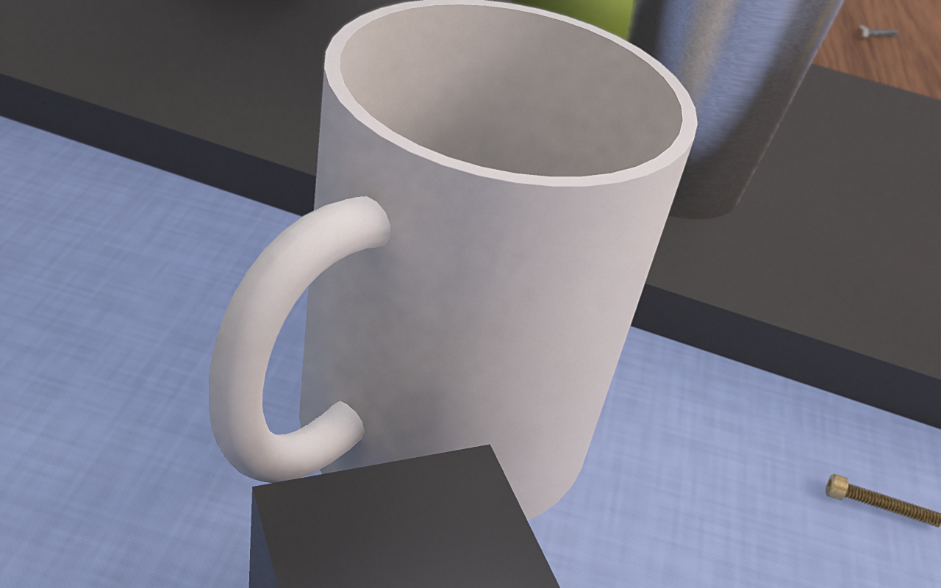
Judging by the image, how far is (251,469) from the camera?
0.199 metres

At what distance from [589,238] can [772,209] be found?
173 millimetres

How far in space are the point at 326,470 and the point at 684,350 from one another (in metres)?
0.118

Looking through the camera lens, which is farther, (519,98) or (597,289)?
(519,98)

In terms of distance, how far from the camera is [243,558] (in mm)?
224

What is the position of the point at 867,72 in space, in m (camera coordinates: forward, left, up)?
(0.483, -0.189, 0.105)

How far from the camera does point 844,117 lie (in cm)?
40.4

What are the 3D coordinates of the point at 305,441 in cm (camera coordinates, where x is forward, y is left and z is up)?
(21.5, 3.5, -3.1)

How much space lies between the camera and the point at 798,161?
369 millimetres

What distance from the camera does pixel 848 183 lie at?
363 millimetres

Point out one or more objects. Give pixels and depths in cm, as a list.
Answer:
- bolt (874,33): 51.2 cm

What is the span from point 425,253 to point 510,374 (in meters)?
0.033

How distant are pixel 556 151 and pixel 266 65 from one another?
0.502 feet

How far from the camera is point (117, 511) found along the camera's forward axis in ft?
0.749

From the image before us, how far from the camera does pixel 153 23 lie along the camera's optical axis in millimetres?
373

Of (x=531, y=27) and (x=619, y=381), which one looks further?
(x=619, y=381)

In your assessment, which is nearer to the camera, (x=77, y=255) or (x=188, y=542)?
(x=188, y=542)

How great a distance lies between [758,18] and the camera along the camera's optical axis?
277 millimetres
